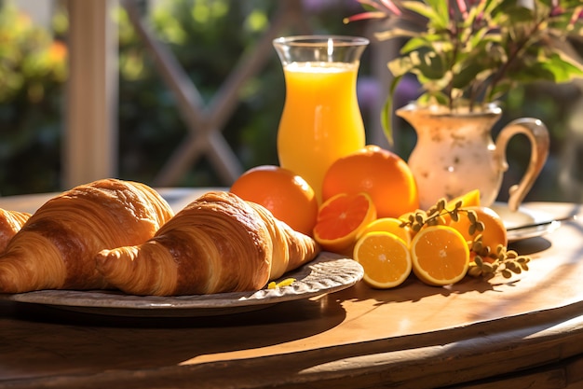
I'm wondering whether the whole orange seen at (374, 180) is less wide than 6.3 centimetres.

No

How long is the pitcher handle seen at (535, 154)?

9 centimetres

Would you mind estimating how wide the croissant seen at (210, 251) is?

7 centimetres

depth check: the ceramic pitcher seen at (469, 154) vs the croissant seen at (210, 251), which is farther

The ceramic pitcher

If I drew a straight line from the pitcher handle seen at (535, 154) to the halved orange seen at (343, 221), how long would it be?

23 centimetres

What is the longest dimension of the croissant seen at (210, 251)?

16 centimetres

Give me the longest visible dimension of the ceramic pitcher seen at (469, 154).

13 centimetres

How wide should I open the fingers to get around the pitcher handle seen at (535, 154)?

5 centimetres

